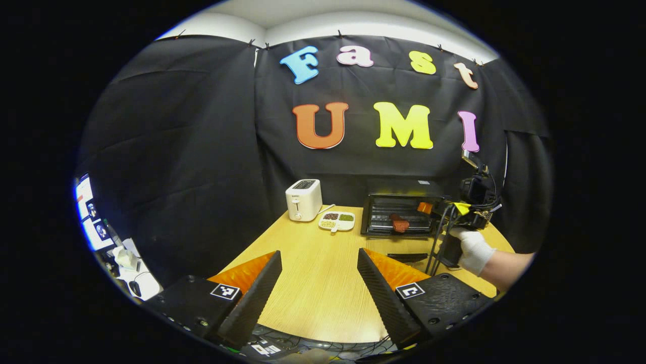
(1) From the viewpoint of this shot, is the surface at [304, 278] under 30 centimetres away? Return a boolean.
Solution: false
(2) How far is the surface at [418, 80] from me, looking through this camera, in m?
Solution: 0.600
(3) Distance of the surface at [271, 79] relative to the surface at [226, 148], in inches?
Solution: 20.7
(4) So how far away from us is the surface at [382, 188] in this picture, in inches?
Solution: 21.2
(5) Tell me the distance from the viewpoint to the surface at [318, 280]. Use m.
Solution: 0.364
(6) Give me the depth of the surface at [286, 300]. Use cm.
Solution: 29.4
